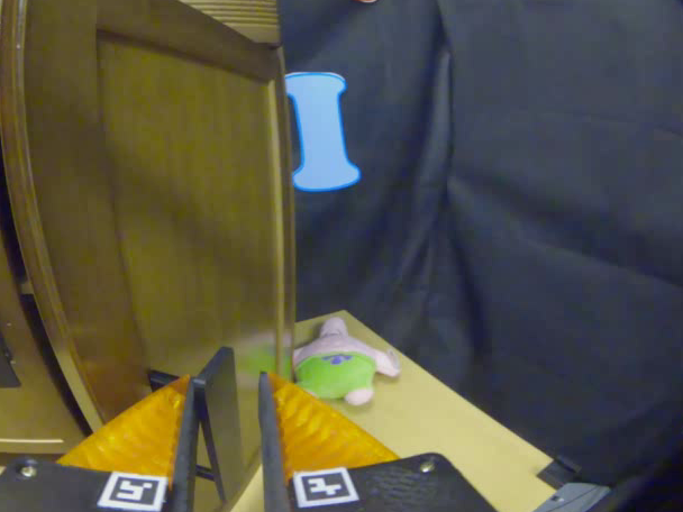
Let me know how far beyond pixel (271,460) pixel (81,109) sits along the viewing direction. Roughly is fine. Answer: 2 cm
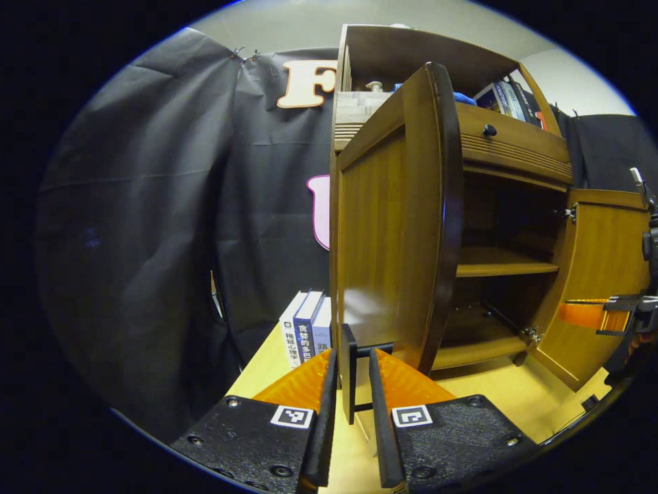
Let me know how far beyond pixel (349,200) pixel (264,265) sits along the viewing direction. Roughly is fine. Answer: 43 cm
